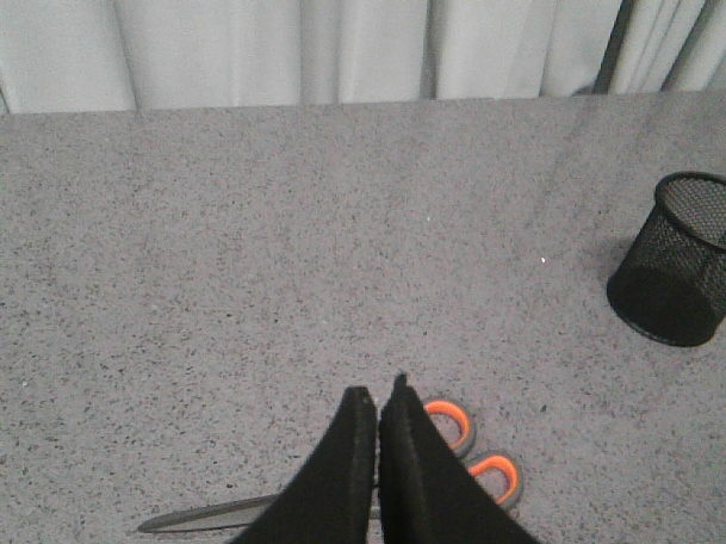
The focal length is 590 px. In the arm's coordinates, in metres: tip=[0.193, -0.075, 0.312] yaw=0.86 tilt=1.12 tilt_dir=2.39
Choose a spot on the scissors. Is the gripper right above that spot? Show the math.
Scissors: at (236, 513)
Spot straight below the gripper: below the picture
Gap right in the picture ~ -0.048 m
Gap up in the picture ~ 0.057 m
Picture right, in the arm's axes = (cos(yaw), sin(yaw)) = (cos(0.86), sin(0.86)) = (0.652, 0.758)
Picture up, in the arm's axes = (-sin(yaw), cos(yaw)) = (-0.758, 0.652)
Move = gap right * picture right + gap up * picture up = -0.048 * (0.652, 0.758) + 0.057 * (-0.758, 0.652) = (-0.075, 0.001) m
Goal = tip + move = (0.193, -0.075) + (-0.075, 0.001) = (0.118, -0.074) m
Length of the move = sqrt((-0.075)**2 + 0.001**2) = 0.075 m
Lined up (within 0.02 m)? 0.075 >= 0.02, so no
